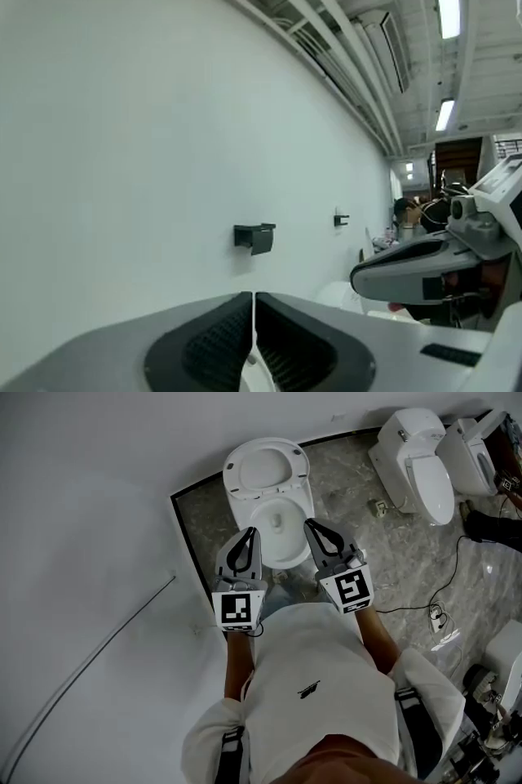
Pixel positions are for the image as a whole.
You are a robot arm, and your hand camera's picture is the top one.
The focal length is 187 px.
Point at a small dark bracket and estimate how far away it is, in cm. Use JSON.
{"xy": [252, 235], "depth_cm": 77.5}
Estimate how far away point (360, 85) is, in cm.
166.2
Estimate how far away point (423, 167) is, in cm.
436.0
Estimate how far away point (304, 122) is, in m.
1.341
